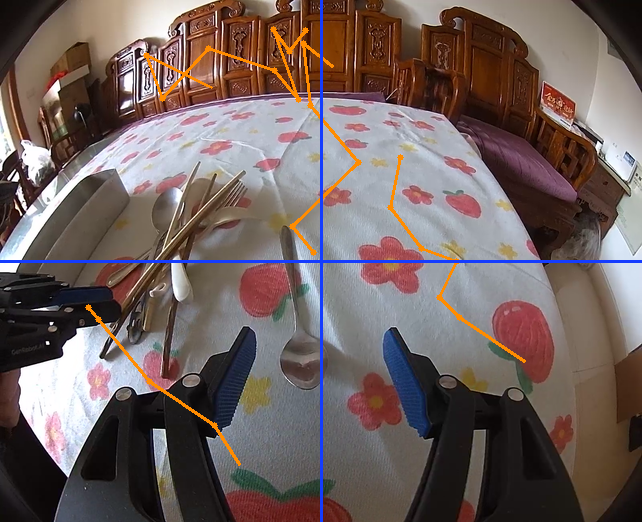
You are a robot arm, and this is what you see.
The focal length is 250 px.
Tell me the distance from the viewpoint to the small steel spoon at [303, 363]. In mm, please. 142 mm
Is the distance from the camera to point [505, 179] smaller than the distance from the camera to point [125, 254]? No
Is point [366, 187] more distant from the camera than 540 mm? No
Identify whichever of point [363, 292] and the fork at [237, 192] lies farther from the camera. The fork at [237, 192]
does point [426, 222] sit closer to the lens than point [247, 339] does No
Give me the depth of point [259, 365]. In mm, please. 148 mm
